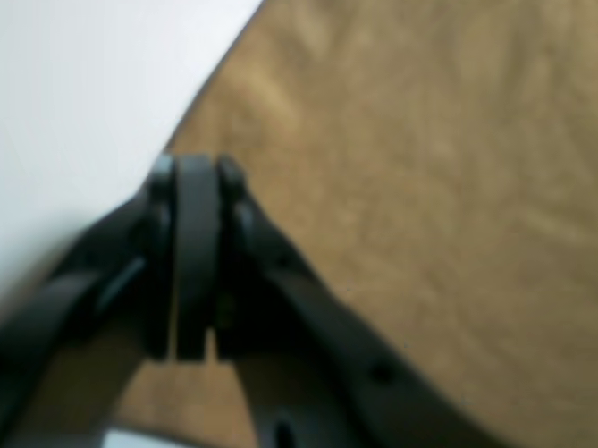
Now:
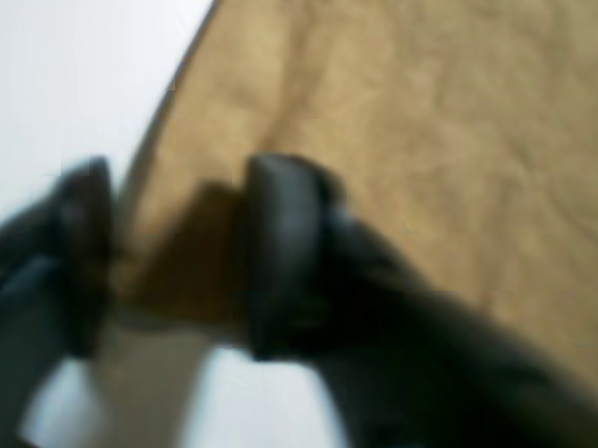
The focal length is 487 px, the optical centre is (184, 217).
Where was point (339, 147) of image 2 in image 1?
hidden
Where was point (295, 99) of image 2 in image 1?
hidden
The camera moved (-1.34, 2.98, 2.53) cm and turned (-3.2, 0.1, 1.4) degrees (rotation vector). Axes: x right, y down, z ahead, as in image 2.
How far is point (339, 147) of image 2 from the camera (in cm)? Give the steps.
Same point in image 1: hidden, so can't triangulate
Estimated depth: about 12.8 cm
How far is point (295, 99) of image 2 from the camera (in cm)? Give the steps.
Same point in image 1: hidden, so can't triangulate
Estimated depth: about 12.6 cm
